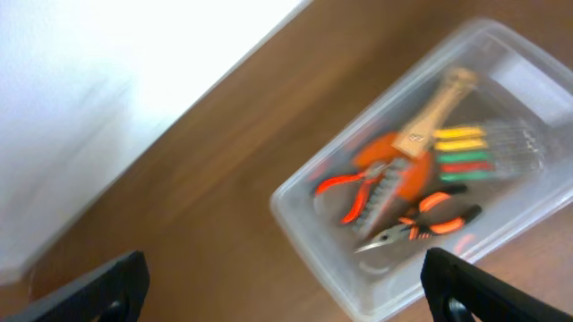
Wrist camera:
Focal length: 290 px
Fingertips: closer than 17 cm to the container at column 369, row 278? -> No
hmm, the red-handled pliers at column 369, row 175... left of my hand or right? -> Confirmed: right.
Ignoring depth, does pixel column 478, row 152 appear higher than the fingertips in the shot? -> Yes.
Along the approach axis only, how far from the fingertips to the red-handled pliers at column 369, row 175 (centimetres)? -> About 29.4 cm.
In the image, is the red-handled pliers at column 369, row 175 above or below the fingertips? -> In the image, the red-handled pliers at column 369, row 175 is above the fingertips.
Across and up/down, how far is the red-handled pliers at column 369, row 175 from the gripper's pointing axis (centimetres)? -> Move 11.7 cm right and 12.8 cm down.
